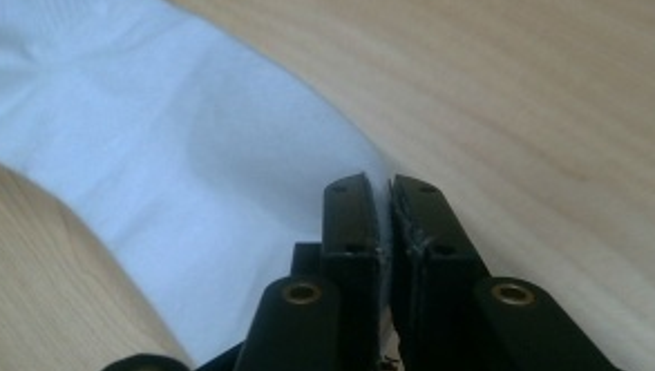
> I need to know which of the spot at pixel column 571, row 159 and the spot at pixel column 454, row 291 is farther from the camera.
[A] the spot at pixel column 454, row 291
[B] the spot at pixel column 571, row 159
B
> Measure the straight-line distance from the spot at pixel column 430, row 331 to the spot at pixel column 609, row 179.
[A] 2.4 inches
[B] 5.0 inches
B
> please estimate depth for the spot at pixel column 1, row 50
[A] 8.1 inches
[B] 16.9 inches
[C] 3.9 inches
A
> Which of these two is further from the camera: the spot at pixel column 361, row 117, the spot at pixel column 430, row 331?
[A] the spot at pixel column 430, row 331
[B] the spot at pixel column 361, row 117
B
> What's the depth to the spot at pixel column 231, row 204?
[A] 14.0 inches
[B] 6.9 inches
B
